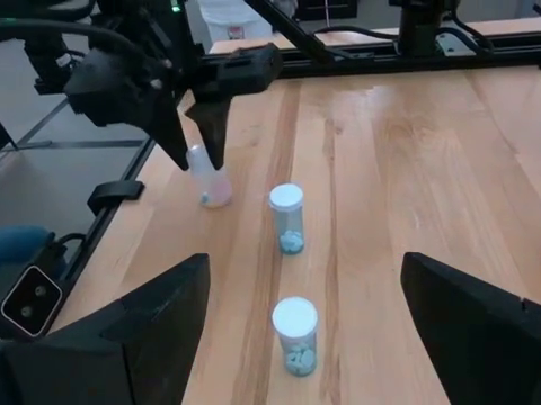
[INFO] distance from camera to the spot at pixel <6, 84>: 299 cm
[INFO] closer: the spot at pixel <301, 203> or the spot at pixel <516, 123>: the spot at pixel <301, 203>
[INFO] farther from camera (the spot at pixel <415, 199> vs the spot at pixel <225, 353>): the spot at pixel <415, 199>
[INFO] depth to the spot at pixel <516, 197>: 34 cm
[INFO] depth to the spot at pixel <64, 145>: 222 cm
